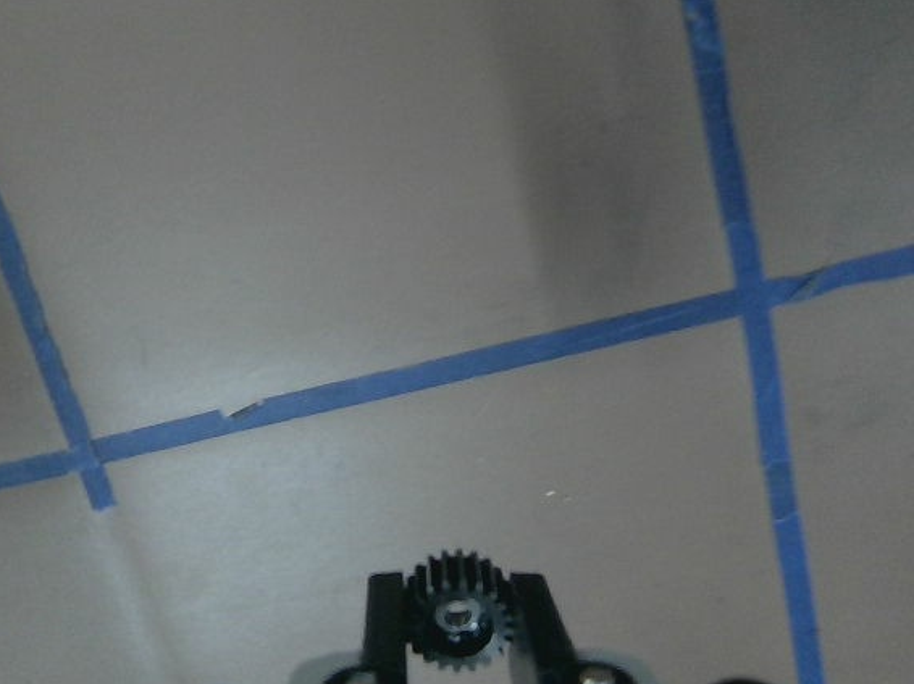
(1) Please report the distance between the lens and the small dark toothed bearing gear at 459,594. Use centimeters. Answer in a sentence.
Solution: The estimated depth of the small dark toothed bearing gear at 459,594 from the camera is 14.5 centimeters.
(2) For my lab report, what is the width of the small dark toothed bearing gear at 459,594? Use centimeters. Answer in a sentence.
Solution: A gripper closing on the small dark toothed bearing gear at 459,594 needs an opening of about 2.0 centimeters.
